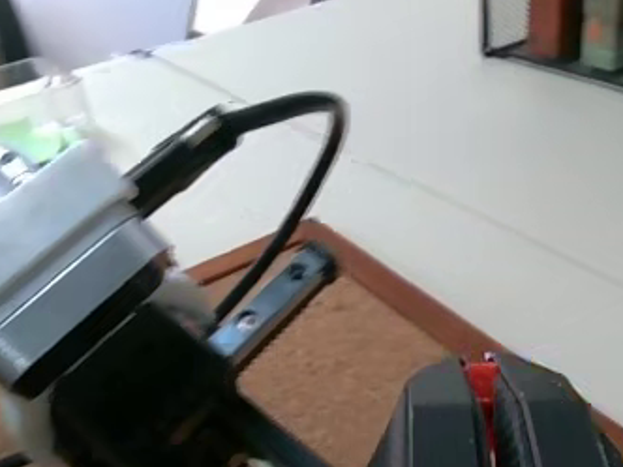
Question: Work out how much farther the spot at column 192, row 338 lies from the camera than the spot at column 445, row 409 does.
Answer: by 10.9 centimeters

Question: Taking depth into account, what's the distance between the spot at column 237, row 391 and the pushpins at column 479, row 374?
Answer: Estimated: 11.4 centimeters.

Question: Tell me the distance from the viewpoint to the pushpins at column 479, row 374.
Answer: About 8.7 centimeters from the camera.

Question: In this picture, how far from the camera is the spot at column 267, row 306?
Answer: 20.2 centimeters, roughly.

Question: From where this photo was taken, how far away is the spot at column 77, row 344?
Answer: 16.9 centimeters or so.

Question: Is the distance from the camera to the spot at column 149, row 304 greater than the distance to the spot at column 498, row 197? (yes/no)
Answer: No

